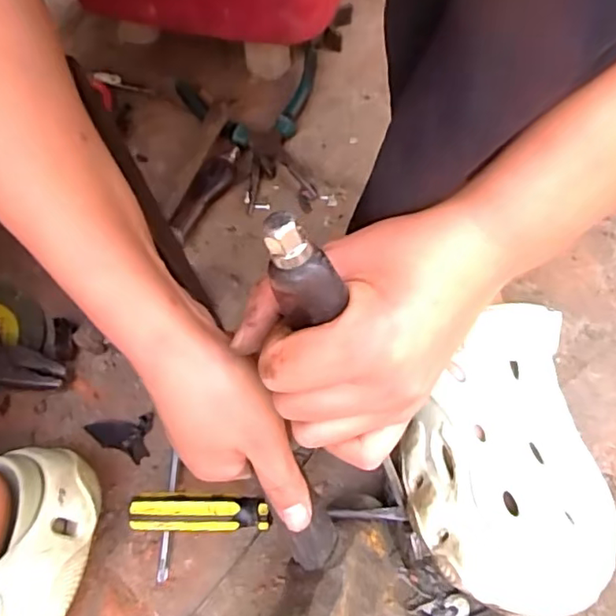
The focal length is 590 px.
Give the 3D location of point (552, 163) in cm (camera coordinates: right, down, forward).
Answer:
(9.9, -5.8, 23.7)

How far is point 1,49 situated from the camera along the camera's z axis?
0.229m

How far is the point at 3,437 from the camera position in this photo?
0.421 metres

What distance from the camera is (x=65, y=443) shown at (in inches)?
16.54

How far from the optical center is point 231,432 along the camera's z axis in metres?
0.281

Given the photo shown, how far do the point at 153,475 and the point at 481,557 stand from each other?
0.228 meters

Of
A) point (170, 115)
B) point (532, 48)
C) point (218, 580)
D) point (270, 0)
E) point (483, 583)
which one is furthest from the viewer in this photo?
point (170, 115)

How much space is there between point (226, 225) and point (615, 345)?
0.338m

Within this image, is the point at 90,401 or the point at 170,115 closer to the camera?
the point at 90,401

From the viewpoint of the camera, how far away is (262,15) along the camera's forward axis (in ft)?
1.688

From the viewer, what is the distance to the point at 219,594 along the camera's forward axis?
37.5 cm

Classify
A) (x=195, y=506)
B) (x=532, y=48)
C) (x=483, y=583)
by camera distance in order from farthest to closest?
(x=195, y=506), (x=483, y=583), (x=532, y=48)

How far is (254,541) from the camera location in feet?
1.286

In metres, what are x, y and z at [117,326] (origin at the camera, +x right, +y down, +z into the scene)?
(-0.084, 0.008, 0.258)

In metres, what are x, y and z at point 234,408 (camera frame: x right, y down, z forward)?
(-0.034, 0.047, 0.274)

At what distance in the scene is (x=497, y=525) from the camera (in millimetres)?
292

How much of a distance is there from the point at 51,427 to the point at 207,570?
15.4 cm

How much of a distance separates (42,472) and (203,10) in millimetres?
410

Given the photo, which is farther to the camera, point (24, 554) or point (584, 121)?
point (24, 554)

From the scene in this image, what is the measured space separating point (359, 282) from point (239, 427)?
9.9 cm

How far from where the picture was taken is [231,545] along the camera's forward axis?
1.276 feet

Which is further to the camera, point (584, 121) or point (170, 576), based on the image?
point (170, 576)

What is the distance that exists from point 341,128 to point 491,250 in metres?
0.359
